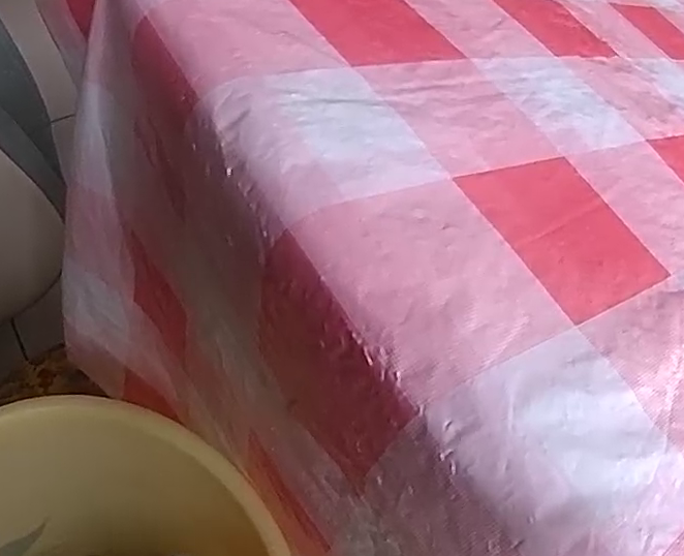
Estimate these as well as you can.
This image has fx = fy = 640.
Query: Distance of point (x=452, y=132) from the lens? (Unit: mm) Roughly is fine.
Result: Somewhere near 201 mm.
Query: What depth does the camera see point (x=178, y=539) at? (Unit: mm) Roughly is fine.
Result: 408 mm or so.
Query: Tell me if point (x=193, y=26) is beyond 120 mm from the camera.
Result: yes
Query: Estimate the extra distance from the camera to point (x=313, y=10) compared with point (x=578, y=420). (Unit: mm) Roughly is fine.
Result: Depth difference is 92 mm.
